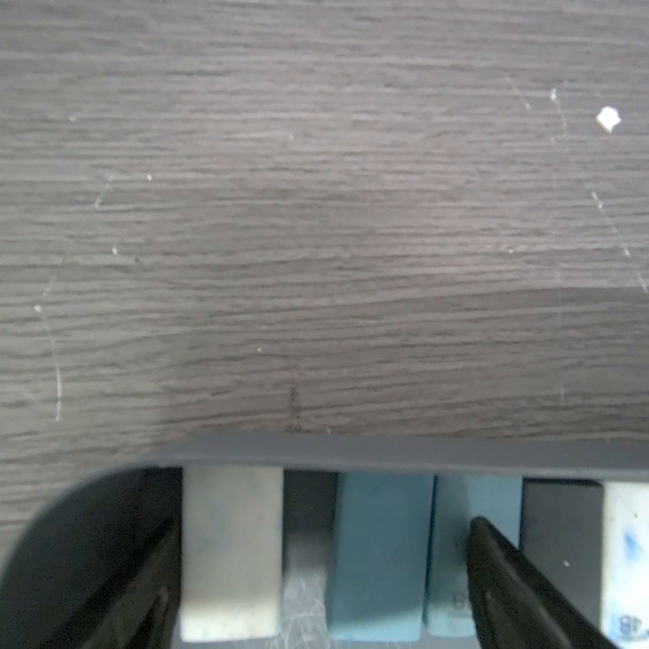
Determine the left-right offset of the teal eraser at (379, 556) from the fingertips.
1.1 centimeters right.
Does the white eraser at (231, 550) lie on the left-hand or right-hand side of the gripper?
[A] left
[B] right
[A]
